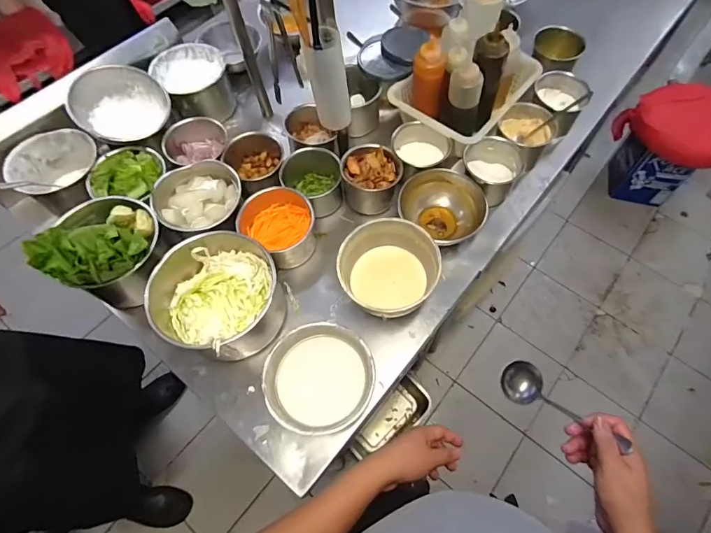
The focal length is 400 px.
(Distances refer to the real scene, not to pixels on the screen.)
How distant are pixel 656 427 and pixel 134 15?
8.896ft

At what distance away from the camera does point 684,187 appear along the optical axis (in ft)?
5.788

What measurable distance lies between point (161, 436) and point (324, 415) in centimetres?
81.5

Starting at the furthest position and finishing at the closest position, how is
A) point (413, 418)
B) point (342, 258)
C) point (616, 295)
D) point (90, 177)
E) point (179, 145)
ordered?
point (616, 295) > point (413, 418) > point (179, 145) > point (90, 177) > point (342, 258)

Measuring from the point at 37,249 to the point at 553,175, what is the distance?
38.23 inches

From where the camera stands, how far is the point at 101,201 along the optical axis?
75.4 cm

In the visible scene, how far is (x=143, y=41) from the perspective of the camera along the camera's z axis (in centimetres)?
91.5

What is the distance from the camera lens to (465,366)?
157.8 cm

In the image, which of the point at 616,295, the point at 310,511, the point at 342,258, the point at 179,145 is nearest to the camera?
the point at 310,511

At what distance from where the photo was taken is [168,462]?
1467mm

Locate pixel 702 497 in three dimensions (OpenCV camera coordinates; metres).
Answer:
(1.282, 0.854, 1.375)

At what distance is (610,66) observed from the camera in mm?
1459

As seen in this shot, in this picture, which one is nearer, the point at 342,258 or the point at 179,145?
the point at 342,258

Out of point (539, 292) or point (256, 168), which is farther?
point (539, 292)

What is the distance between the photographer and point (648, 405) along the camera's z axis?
151.7 cm

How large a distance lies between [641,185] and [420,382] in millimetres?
1380

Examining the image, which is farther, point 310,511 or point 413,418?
point 413,418

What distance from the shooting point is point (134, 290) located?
0.754 m

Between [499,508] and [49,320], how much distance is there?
7.185 feet

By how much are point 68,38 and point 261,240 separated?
6.696 feet

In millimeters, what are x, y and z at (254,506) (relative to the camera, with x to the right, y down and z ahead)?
(-345, 839, 1440)

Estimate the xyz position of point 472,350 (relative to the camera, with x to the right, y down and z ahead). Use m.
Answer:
(0.481, 0.341, 1.598)

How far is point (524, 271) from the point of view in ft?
5.631
